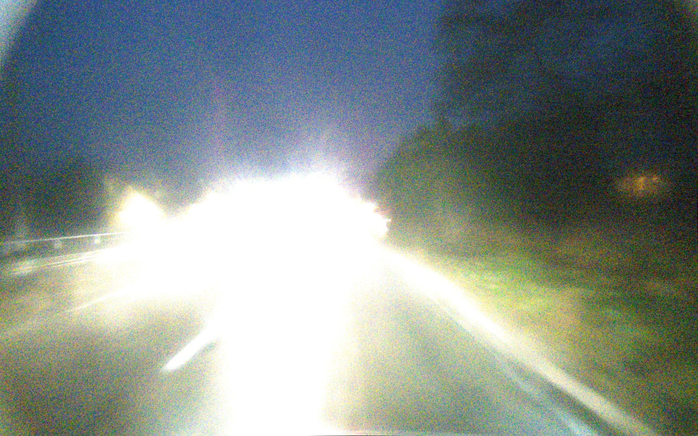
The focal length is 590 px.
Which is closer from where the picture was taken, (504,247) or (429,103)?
(504,247)

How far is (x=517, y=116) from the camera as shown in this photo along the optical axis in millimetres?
23224

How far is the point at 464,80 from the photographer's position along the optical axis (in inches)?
773

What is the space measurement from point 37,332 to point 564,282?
8647 millimetres

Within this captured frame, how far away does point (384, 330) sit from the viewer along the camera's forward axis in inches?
301

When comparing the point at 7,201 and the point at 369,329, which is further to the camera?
the point at 7,201

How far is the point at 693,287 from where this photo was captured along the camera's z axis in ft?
31.5

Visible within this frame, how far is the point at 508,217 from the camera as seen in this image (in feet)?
84.2

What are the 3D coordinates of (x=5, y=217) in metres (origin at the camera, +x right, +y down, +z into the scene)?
(-8.27, 0.07, 13.91)

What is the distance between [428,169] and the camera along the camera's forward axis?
2962cm

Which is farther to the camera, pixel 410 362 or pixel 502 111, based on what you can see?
pixel 502 111

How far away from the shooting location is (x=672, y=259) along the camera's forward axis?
1188 centimetres

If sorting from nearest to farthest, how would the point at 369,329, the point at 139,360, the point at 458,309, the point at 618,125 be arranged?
1. the point at 139,360
2. the point at 369,329
3. the point at 458,309
4. the point at 618,125

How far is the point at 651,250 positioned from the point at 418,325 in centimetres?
863

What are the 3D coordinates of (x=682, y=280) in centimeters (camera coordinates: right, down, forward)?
(573, 110, 1025)

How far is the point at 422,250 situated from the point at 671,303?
9915 mm

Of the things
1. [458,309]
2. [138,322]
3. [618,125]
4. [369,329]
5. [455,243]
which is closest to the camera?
[369,329]

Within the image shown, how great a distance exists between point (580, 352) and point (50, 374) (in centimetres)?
524

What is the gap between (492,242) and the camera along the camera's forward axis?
78.3 feet

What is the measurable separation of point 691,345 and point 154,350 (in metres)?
5.86

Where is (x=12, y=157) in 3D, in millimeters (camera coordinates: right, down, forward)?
(-8289, -1311, 14212)

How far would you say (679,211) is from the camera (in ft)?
54.9

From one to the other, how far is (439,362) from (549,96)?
19119 millimetres
